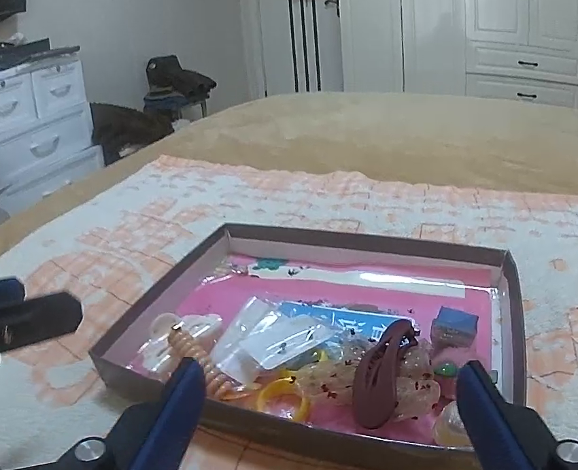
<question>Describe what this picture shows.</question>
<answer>A shallow box with a dark rim, filled with hair clips and other small items, sits on a patterned cloth in a room with white cabinets, with dark gripper parts at the edges of the view.</answer>
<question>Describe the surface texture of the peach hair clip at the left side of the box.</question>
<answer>It has a ribbed, bumpy surface.</answer>
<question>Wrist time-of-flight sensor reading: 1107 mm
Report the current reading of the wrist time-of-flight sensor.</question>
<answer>The wrist time-of-flight sensor reads 1107 mm.</answer>
<question>Straight-line distance, the spot at pixel (92, 411) to the maroon hair clip at pixel (382, 373)? Round it.</question>
<answer>Approximately 22 cm.</answer>
